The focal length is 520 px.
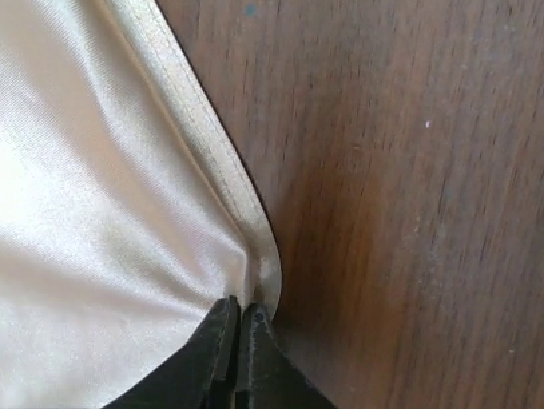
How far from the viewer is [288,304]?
15.0cm

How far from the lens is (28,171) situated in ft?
0.502

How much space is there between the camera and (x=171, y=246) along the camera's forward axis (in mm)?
148

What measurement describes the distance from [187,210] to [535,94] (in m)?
0.093

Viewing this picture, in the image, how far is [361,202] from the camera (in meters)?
0.140

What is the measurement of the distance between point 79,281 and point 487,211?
0.119 m

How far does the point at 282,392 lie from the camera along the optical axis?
0.270 ft

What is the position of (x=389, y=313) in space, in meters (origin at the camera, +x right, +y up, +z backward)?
(0.033, -0.031, -0.146)

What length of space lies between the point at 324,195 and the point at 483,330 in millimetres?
58

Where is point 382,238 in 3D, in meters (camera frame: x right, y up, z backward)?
(0.030, -0.009, -0.141)

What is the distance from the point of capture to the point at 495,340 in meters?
0.142

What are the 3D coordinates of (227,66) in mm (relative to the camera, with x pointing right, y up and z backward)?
(-12, 36, -137)

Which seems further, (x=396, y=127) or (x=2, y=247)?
(x=2, y=247)

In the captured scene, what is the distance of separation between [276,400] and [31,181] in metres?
0.110

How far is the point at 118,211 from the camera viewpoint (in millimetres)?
149

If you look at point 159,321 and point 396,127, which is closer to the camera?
point 396,127

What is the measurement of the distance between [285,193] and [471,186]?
48 millimetres

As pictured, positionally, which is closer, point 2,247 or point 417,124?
point 417,124

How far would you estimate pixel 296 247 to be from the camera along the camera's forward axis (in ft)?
0.477

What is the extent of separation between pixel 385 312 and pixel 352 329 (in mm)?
11

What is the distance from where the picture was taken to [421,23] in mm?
127
